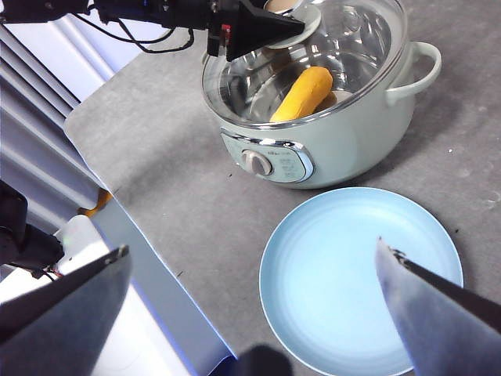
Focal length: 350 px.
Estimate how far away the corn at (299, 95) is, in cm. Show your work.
True size ~ 4.0 cm
Endpoints: (290, 88), (314, 108)
Apparent size = sqrt((314 - 290)**2 + (108 - 88)**2) = 31 px
Depth = focal length * true size / apparent size = 350 * 4.0 / 31 = 45.2 cm
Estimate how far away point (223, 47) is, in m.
0.397
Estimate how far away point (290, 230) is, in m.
0.424
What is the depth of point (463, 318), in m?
0.088
